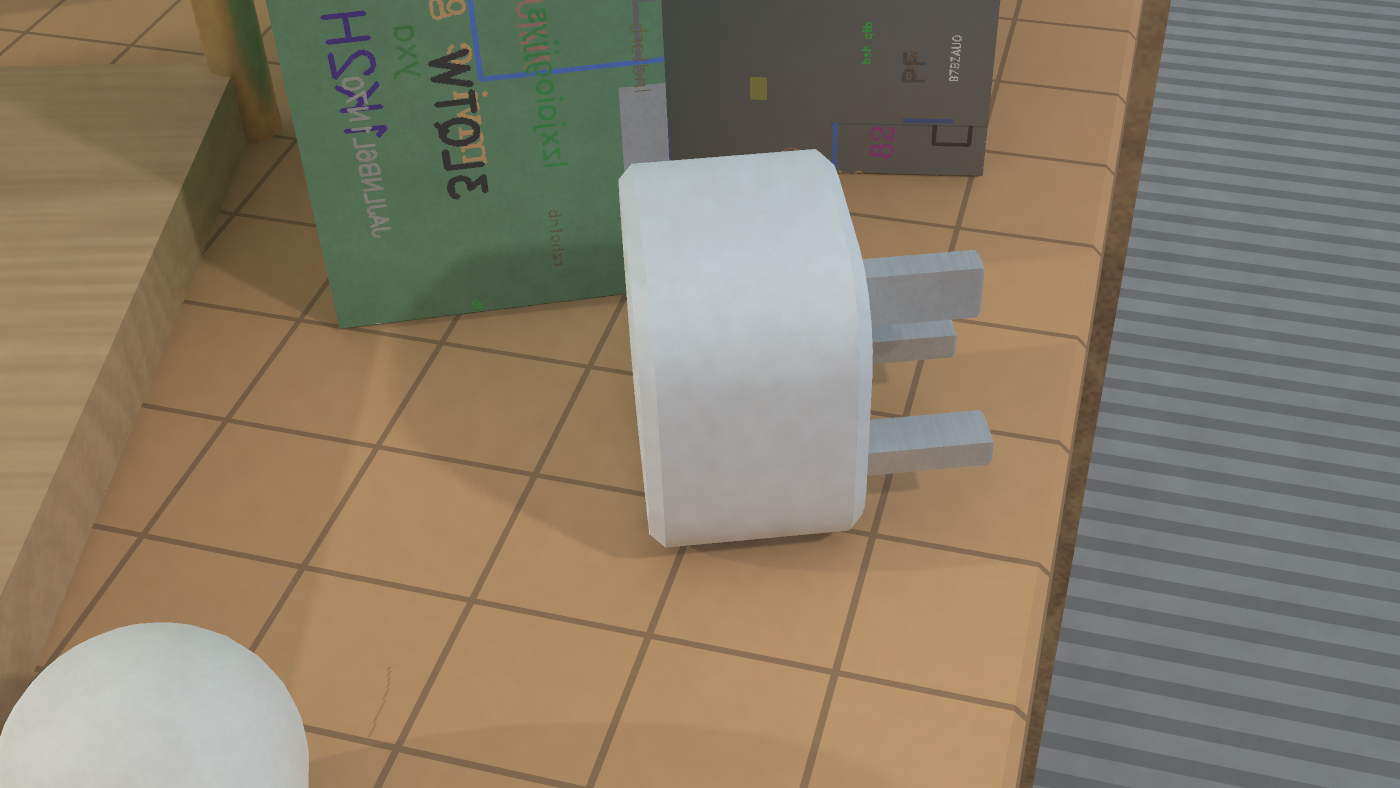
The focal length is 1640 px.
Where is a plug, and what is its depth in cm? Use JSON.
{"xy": [776, 348], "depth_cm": 19.1}
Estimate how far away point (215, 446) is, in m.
0.24
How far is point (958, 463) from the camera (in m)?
0.21
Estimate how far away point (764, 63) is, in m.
0.27
